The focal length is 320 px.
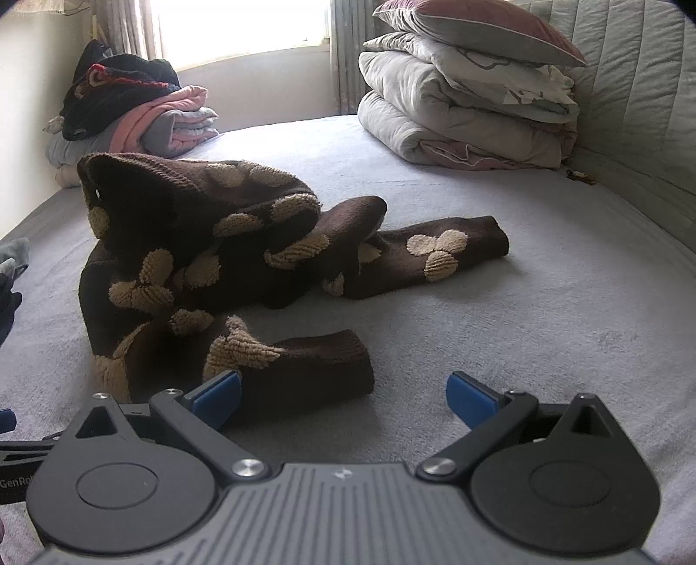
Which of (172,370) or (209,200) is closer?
(172,370)

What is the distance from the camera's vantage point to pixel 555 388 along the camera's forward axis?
0.21 meters

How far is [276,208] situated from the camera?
29.0 cm

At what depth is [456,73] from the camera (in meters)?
0.50

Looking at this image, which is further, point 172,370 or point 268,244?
point 268,244

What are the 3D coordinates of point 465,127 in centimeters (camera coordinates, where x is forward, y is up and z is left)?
(60.1, 36.4, -26.7)

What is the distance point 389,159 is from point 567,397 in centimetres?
65.5

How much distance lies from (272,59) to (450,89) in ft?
6.72

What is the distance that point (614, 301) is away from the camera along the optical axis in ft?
0.93

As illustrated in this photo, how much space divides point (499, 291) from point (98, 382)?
42.4cm

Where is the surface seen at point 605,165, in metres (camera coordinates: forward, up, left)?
(0.562, 0.325, -0.660)

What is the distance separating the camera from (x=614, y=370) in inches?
8.44

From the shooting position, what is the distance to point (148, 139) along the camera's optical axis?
915mm

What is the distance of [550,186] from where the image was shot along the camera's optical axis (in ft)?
1.87

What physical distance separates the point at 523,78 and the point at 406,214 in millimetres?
472

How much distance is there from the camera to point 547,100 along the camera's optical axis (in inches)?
21.41

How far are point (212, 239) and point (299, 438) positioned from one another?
20.8 centimetres

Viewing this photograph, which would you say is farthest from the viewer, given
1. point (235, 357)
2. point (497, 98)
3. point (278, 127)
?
point (278, 127)

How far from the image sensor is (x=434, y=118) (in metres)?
0.59

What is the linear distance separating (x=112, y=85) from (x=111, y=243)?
3.590ft

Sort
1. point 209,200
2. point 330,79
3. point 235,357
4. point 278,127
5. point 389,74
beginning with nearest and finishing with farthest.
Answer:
point 235,357
point 209,200
point 389,74
point 278,127
point 330,79

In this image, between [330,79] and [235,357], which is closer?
[235,357]

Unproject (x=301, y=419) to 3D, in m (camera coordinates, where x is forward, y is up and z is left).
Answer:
(0.220, -0.089, 0.030)
